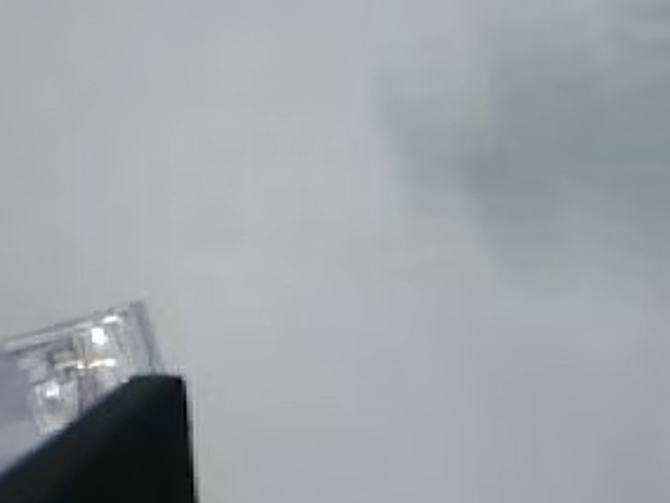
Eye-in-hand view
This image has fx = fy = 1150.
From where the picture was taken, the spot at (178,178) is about 29.9 cm away.
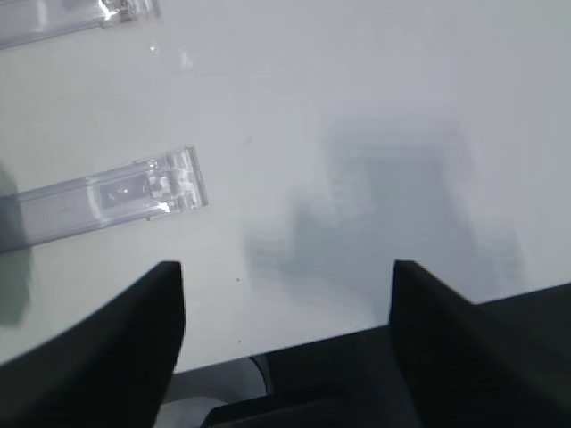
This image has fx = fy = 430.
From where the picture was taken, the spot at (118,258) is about 27.3 cm away.
